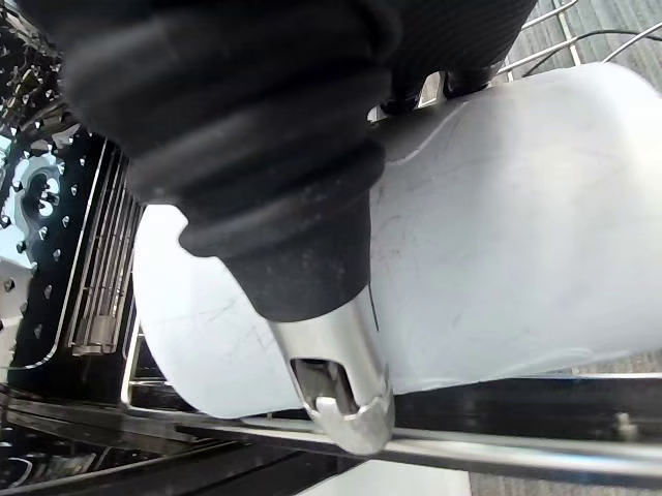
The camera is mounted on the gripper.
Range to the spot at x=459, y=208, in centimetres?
That's 8 centimetres.

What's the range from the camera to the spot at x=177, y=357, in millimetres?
Looks like 92 millimetres.

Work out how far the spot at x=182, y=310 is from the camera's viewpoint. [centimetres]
The camera is 9 centimetres from the spot at x=182, y=310.

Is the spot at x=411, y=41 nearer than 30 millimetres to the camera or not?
nope

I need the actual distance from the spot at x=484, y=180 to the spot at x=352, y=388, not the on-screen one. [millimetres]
Roughly 60 millimetres.

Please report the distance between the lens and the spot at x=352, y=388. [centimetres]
7 centimetres or so.

